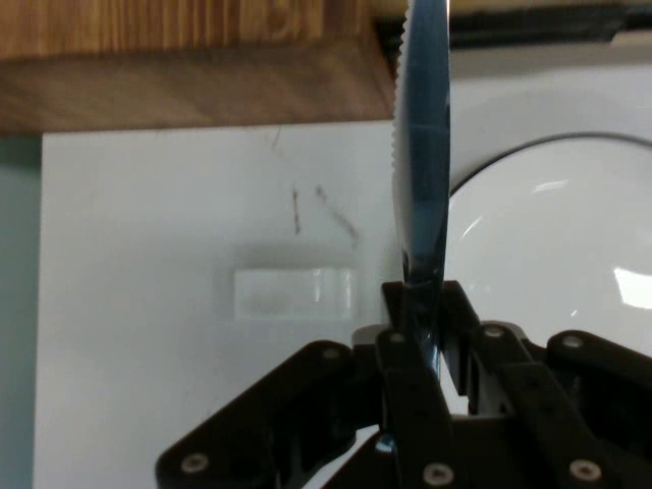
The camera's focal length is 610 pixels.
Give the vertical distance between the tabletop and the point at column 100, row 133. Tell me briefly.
Its height is 0.000 m.
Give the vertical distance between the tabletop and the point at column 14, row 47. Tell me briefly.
It's 0.134 m up.
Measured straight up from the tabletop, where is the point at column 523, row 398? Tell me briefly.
Its height is 0.250 m.
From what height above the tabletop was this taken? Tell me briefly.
It's 0.367 m up.
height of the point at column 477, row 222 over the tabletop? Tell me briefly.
It's 0.018 m up.
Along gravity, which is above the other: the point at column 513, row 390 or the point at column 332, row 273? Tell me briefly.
It's the point at column 513, row 390.
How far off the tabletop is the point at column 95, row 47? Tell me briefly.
Its height is 0.133 m.
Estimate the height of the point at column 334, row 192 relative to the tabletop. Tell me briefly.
Its height is 0.000 m.
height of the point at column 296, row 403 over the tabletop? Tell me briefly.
Its height is 0.244 m.
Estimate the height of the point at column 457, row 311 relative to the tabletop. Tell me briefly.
It's 0.193 m up.
